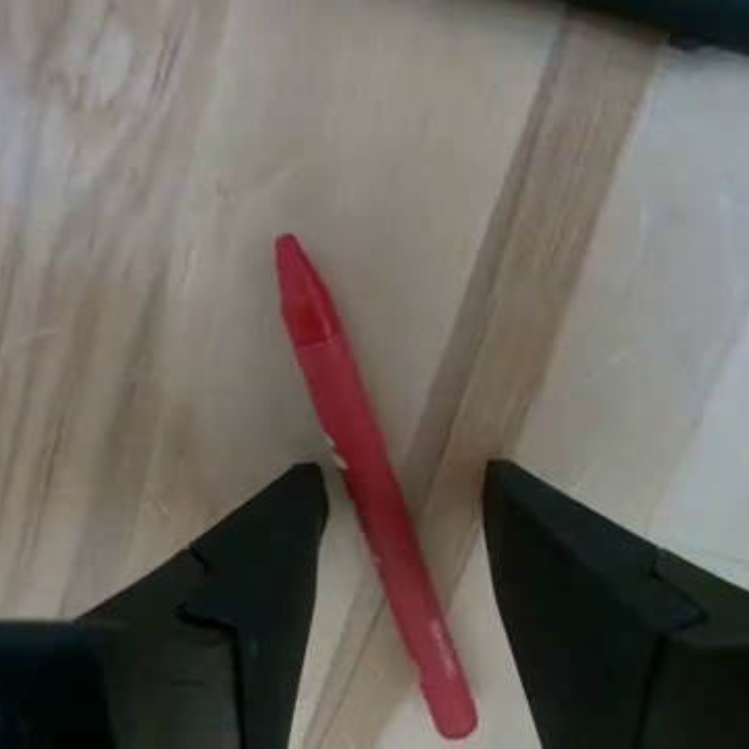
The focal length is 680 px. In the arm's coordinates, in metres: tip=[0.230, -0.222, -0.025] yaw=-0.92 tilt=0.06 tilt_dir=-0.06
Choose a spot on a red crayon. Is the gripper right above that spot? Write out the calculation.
Red crayon: pixel (358, 500)
Where the gripper would land: (404, 498)
Error right in the image ≈ -0.009 m
Error up in the image ≈ 0.009 m
Image right, in the arm's axes = (cos(yaw), sin(yaw)) = (cos(-0.92), sin(-0.92)) = (0.606, -0.796)
Image up, in the arm's axes = (-sin(yaw), cos(yaw)) = (0.796, 0.606)
Move = error right × image right + error up × image up = -0.009 × (0.606, -0.796) + 0.009 × (0.796, 0.606) = (0.002, 0.013) m
Goal = tip + move = (0.230, -0.222) + (0.002, 0.013) = (0.232, -0.209) m
Length of the move = √(0.002² + 0.013²) = 0.013 m
Lined up (within 0.02 m)? 0.013 < 0.02, so yes
